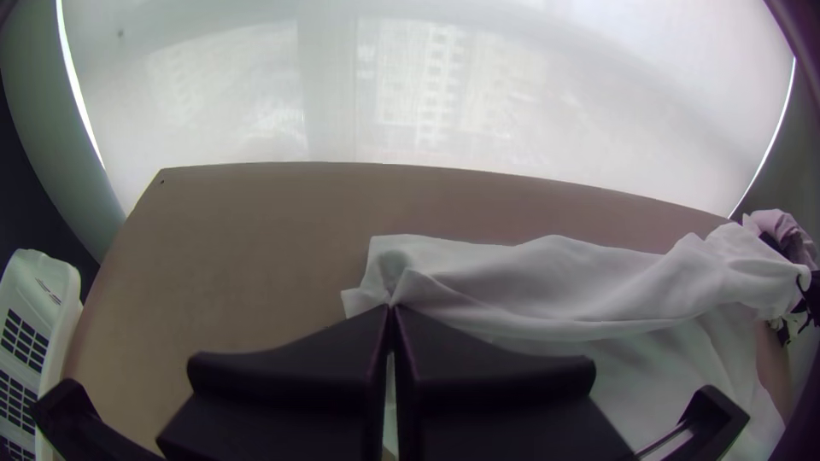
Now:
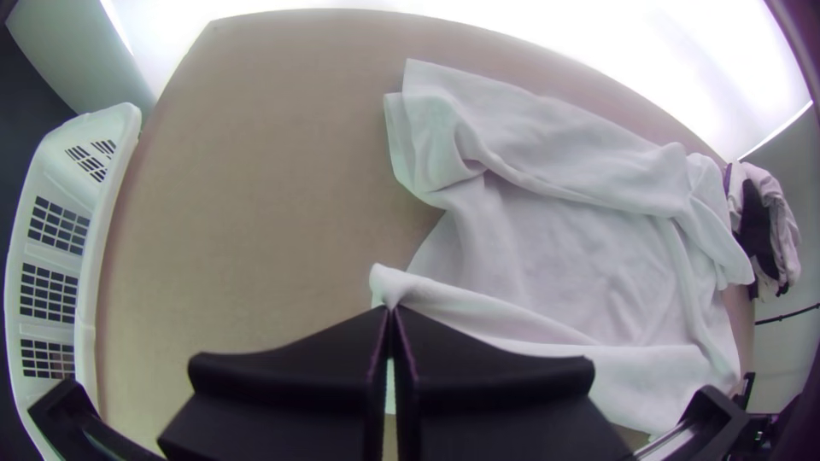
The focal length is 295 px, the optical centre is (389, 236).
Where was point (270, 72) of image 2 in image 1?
[206, 259]
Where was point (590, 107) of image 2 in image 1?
[604, 245]
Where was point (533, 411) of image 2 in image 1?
on the gripper
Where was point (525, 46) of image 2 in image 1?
[519, 183]
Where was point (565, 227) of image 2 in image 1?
hidden
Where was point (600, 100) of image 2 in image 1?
[613, 228]
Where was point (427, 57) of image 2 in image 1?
[398, 230]
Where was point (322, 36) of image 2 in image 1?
[269, 205]
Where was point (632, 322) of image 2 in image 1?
out of view
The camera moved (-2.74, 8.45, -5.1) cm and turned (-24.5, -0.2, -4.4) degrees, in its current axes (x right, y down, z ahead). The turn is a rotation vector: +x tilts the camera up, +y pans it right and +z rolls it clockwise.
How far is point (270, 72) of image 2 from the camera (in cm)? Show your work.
Same point in image 1: (206, 259)
Lens distortion: too large to triangulate
Depth by eye ≈ 24.6 cm
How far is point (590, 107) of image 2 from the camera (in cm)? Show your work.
Same point in image 1: (604, 245)
Lens distortion: too large to triangulate
Depth by eye ≈ 27.9 cm
